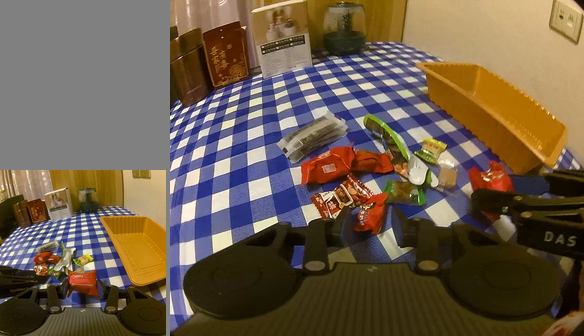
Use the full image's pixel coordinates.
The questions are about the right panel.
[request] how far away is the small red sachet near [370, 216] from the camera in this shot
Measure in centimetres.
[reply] 16.5 cm
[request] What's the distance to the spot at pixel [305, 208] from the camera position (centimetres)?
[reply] 18.2 cm
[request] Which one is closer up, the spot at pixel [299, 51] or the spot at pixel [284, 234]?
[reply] the spot at pixel [284, 234]
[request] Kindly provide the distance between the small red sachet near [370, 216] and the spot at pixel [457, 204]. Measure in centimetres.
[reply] 9.8 cm
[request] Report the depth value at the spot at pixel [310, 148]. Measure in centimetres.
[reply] 22.9 cm
